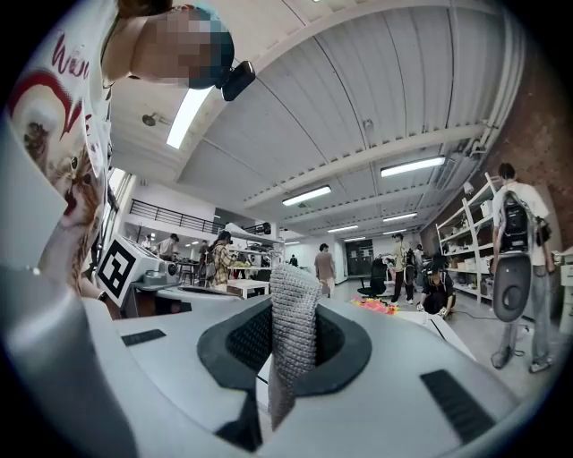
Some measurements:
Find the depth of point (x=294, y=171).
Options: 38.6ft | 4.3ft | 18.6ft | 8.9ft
8.9ft
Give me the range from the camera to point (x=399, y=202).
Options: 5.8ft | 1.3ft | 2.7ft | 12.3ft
12.3ft
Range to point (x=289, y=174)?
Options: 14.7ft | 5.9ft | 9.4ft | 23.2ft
9.4ft
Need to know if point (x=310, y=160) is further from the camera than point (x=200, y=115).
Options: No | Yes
Yes
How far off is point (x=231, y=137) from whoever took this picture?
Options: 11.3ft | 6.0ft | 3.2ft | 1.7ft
6.0ft
